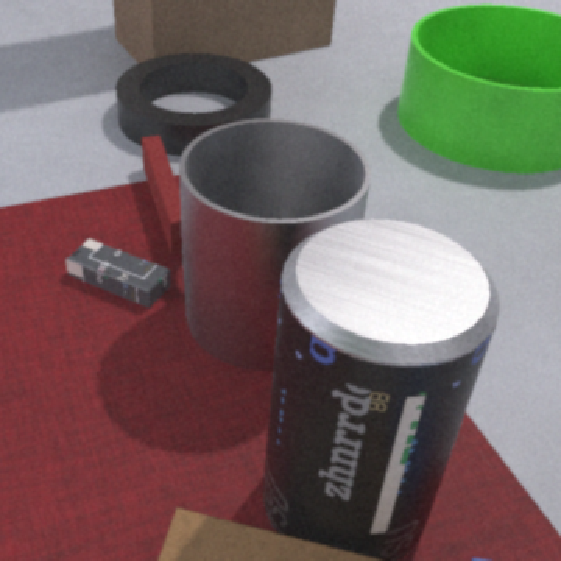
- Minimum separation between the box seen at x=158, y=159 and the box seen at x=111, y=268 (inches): 0.9
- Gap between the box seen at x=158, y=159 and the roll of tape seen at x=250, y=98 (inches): 0.6
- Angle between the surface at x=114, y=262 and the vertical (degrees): 90
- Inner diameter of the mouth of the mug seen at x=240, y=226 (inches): 3.1
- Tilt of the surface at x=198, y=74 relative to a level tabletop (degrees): 90
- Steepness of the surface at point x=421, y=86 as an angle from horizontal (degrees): 90
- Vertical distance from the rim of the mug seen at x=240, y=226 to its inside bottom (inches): 3.5
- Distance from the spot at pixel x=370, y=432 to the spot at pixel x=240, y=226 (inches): 4.4
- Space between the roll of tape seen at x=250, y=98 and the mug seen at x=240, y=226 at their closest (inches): 3.4
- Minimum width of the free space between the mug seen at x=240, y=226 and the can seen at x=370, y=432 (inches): 1.6
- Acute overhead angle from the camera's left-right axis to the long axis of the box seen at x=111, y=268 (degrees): 26
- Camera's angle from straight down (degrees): 49
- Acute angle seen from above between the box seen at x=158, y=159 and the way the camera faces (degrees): 21
